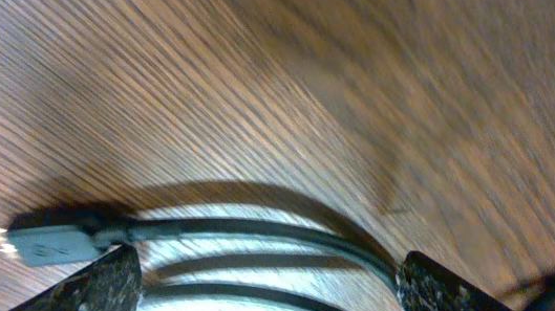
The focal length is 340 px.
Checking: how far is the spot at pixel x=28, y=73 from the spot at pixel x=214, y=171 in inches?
Approx. 1.9 in.
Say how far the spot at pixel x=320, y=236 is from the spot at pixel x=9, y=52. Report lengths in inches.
Approx. 3.6 in.
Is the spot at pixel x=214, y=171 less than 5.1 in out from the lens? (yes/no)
Yes.
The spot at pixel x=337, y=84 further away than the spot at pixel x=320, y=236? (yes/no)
No.
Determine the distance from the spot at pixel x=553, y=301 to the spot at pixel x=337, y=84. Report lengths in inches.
Approx. 5.2 in.
